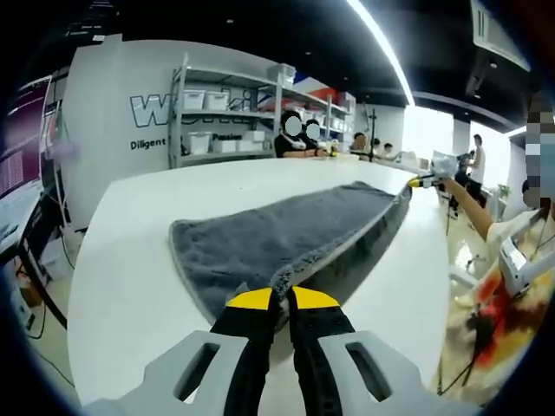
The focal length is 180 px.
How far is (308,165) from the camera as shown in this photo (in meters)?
1.184

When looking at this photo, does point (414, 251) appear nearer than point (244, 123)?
Yes

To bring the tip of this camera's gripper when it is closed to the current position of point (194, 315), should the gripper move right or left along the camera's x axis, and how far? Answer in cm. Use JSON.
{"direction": "left", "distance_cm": 8.7}

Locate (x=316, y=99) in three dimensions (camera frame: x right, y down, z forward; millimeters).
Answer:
(706, -2176, 3196)

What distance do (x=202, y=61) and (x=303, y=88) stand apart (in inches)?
98.97

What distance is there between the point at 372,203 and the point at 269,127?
3167 millimetres

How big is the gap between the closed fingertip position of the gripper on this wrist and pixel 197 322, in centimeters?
10.6

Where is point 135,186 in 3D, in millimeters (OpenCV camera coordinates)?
(-588, -84, 571)

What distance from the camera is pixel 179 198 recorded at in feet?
1.539

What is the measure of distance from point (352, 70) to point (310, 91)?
1215 millimetres

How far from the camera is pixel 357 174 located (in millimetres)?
1012

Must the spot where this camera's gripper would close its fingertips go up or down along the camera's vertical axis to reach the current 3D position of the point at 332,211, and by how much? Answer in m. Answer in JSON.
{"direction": "up", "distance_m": 0.041}

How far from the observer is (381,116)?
5.025 meters

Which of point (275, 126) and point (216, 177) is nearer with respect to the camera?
point (216, 177)

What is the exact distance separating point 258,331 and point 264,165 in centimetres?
106.9

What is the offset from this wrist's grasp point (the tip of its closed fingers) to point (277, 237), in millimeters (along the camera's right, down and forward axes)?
(-4, -3, 171)

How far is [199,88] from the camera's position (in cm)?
212.5

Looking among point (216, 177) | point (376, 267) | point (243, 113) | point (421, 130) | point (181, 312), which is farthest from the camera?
point (421, 130)

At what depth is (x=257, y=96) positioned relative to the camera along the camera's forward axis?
2896 mm

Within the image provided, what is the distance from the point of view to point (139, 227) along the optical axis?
0.981ft

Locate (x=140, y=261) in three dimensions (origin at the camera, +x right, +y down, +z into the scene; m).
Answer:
(-0.213, 0.082, 0.211)

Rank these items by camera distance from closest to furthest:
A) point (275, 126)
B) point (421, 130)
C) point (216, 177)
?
1. point (216, 177)
2. point (275, 126)
3. point (421, 130)

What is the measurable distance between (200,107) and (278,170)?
1613mm

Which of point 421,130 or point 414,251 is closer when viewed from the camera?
point 414,251

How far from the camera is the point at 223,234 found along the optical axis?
0.947 feet

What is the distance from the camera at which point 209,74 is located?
182.5 centimetres

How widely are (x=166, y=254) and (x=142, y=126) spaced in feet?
8.389
